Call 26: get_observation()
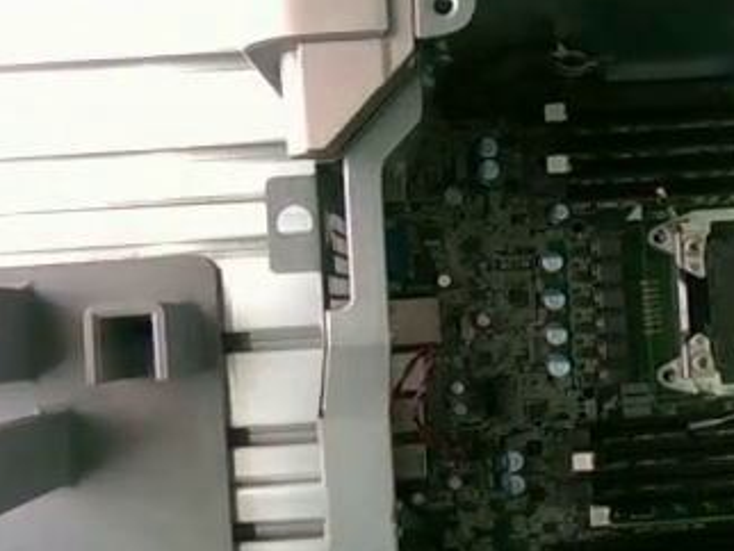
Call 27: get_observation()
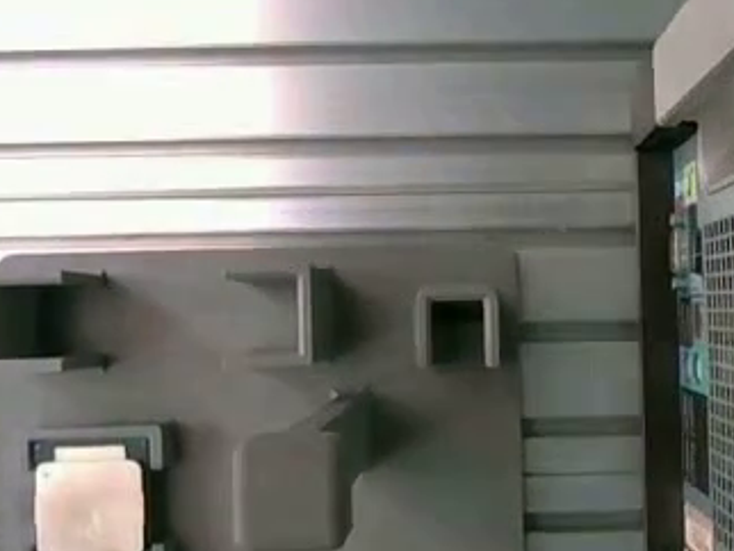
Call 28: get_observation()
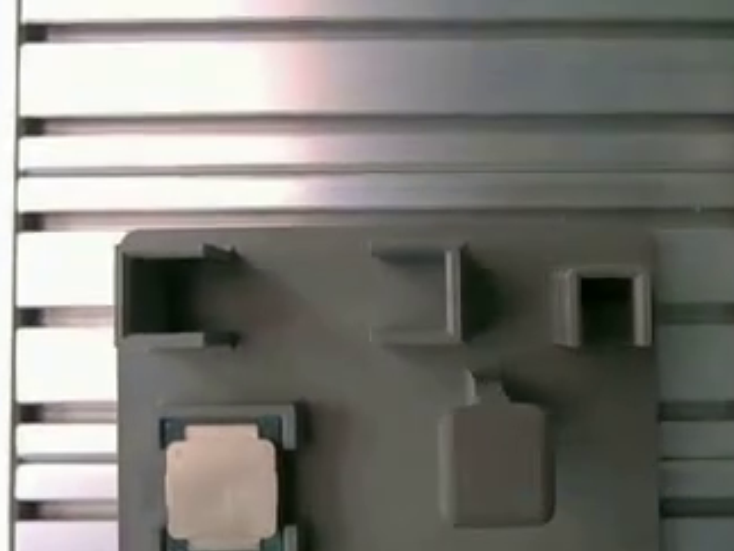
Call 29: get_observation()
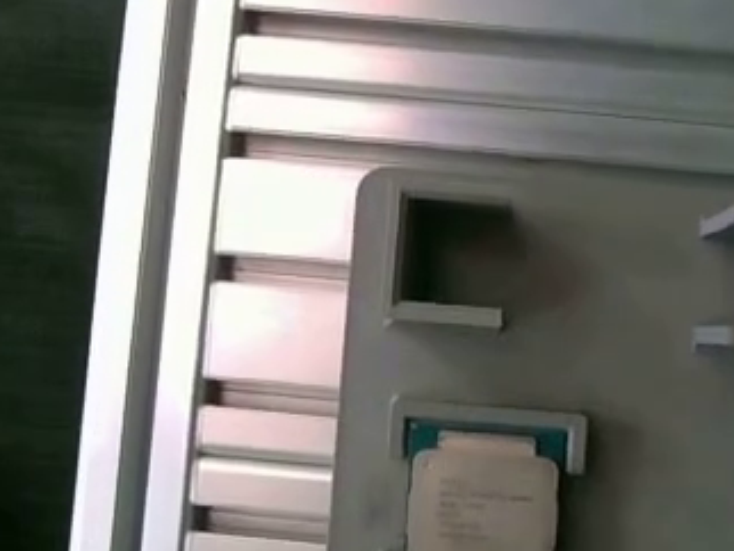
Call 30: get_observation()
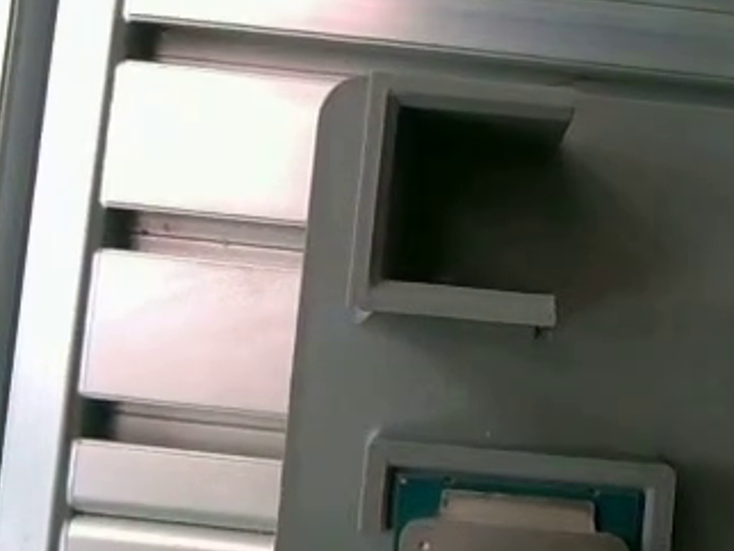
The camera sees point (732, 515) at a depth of 6.8 inches.
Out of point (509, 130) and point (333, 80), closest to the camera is point (509, 130).
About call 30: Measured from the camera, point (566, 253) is 7.1 inches away.
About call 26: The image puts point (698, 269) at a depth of 13.8 inches.
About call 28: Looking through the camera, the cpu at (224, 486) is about 14.1 inches away.
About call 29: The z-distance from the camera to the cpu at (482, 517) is 10.2 inches.
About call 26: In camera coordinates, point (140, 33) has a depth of 15.6 inches.
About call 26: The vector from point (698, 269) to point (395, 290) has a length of 4.8 inches.
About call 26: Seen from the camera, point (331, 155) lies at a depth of 8.9 inches.
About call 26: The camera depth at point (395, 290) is 14.0 inches.
